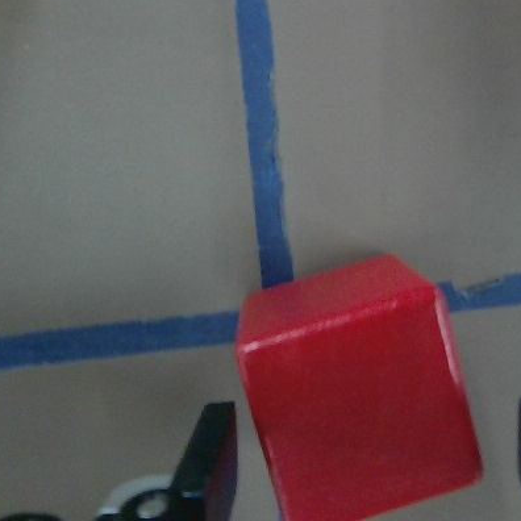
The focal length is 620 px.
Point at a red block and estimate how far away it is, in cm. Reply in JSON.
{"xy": [351, 369], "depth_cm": 14.9}
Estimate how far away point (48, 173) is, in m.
0.186
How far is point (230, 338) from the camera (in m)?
0.199
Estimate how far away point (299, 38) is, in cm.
18.7
